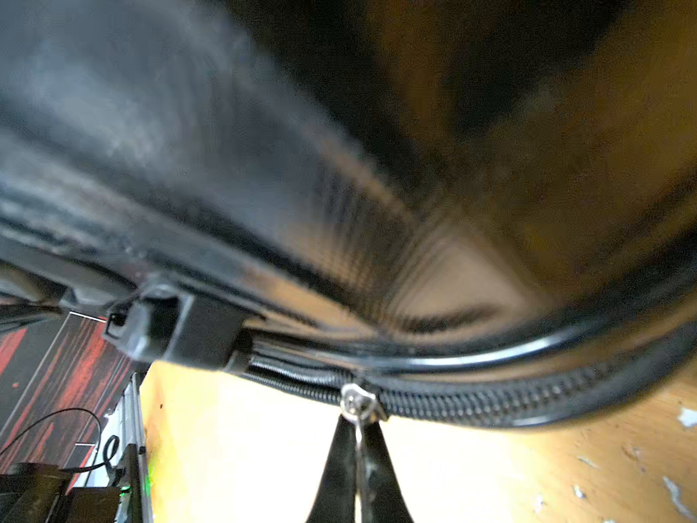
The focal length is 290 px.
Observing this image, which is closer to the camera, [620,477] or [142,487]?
[620,477]

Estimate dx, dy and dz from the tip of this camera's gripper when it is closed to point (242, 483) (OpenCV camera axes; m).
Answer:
(-0.090, 0.126, 0.154)

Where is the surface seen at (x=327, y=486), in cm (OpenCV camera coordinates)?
(-0.5, 4.7, 6.5)

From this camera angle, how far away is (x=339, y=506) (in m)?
0.06

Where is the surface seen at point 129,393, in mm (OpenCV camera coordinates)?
(-439, 245, 579)

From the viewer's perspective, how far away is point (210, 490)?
275 mm

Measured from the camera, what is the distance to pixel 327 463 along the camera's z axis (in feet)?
0.23

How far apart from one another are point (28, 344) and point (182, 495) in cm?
51.2

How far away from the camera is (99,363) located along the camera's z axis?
2.051 ft

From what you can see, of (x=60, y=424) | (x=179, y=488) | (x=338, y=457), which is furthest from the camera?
(x=60, y=424)

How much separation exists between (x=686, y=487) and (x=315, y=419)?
0.19 meters

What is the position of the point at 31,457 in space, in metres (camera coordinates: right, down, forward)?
(-0.634, 0.364, 0.576)

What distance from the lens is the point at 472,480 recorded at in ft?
0.46

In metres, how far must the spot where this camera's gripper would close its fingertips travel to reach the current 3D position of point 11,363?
0.78

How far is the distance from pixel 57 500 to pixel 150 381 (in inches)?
7.51

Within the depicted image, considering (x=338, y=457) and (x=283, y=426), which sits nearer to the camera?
(x=338, y=457)

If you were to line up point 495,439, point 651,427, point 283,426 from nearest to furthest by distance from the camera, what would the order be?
point 651,427 → point 495,439 → point 283,426

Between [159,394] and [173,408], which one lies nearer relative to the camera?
[173,408]

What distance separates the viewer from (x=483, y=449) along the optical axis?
0.462 ft

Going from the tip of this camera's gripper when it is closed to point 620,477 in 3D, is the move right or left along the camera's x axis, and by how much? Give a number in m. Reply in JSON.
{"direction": "right", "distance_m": 0.101}

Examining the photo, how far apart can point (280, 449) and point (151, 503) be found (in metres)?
0.24

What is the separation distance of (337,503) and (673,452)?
0.405 ft

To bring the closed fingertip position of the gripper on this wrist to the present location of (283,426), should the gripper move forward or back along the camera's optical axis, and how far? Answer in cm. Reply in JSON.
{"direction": "forward", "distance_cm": 14.7}

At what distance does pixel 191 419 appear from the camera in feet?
1.16

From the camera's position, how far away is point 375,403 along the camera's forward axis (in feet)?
0.30

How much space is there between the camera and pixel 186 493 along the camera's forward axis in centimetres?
29.9

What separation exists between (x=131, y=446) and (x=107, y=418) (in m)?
0.29
